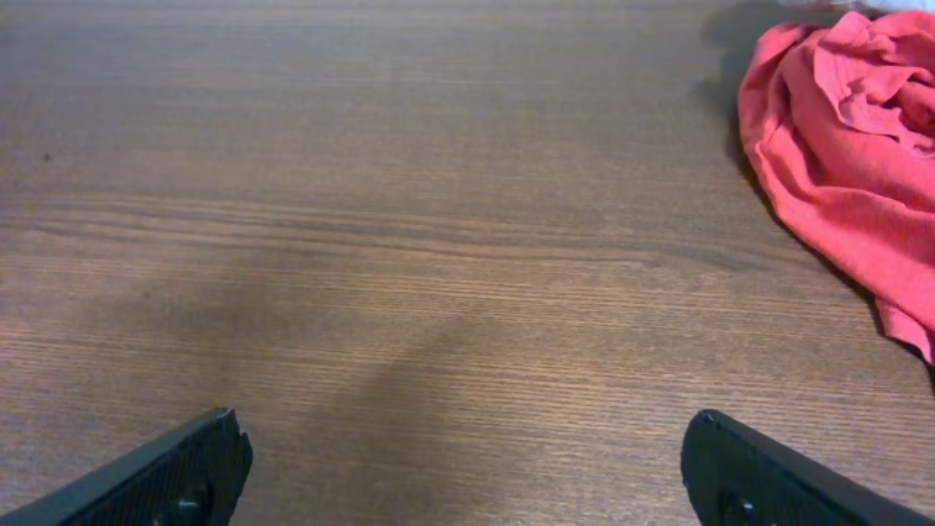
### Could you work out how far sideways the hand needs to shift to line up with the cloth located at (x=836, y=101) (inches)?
Right by 8.2 inches.

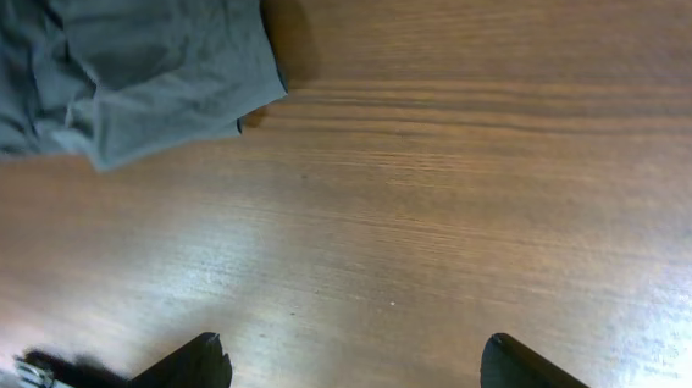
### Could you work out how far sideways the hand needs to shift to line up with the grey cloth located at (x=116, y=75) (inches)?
Left by 8.0 inches.

